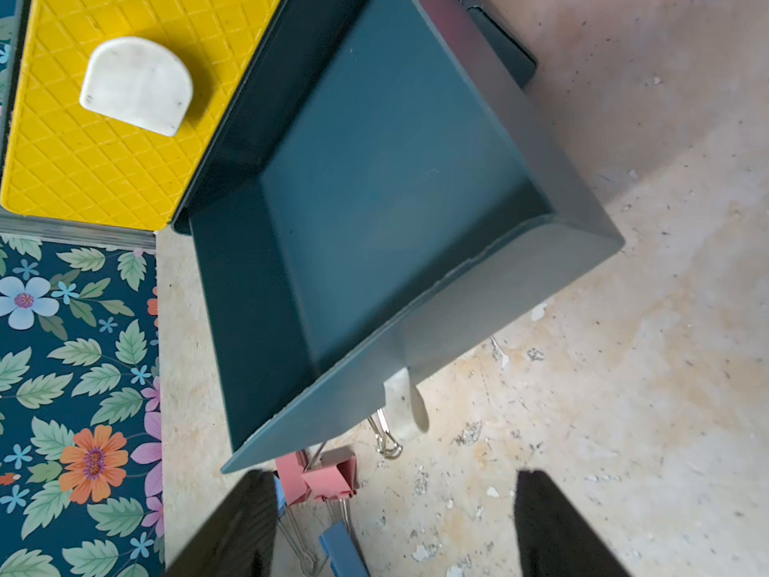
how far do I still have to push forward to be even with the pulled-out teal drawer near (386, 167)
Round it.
About 0.14 meters

